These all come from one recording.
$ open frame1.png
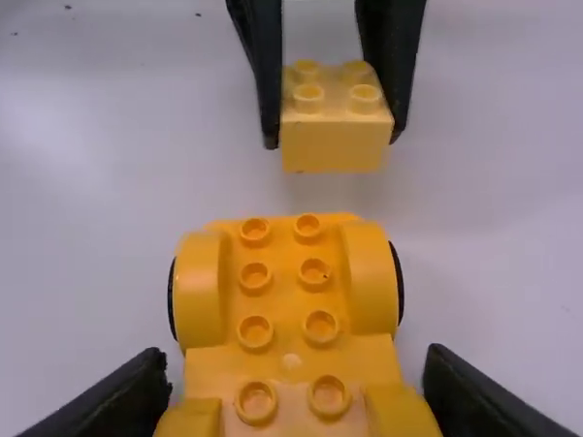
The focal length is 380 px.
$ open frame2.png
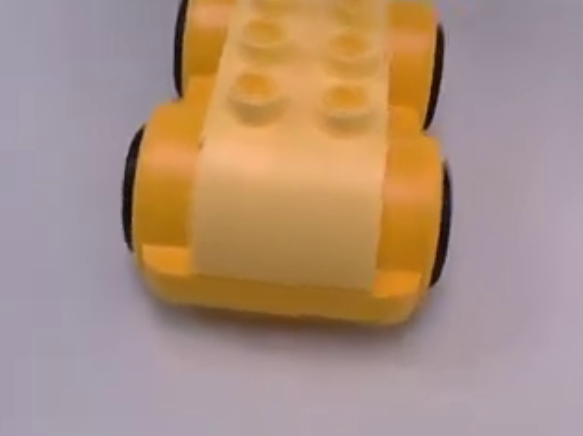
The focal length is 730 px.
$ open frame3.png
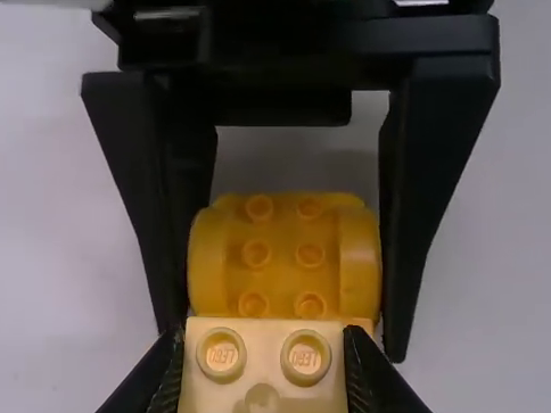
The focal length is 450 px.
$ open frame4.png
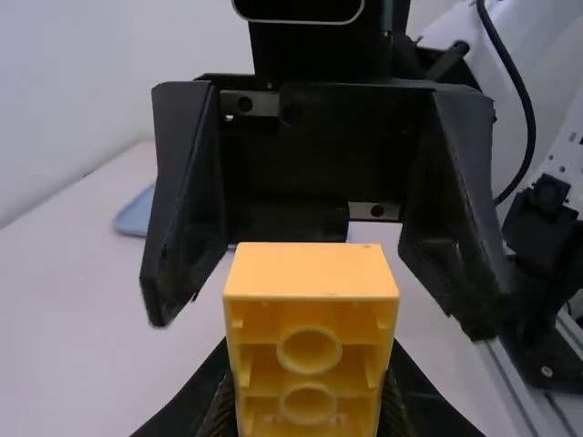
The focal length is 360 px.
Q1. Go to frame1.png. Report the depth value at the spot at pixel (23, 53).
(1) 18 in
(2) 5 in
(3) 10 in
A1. 3

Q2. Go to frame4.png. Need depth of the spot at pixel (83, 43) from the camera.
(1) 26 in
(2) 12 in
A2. 1

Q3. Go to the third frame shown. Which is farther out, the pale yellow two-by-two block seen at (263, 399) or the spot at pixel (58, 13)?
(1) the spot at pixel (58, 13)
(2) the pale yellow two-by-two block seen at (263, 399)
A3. 1

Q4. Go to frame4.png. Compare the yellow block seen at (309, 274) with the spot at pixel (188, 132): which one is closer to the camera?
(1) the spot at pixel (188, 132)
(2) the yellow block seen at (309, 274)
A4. 2

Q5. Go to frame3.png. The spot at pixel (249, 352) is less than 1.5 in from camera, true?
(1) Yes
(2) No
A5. 2

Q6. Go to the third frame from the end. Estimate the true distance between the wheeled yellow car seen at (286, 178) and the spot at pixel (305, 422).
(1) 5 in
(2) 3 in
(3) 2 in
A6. 3

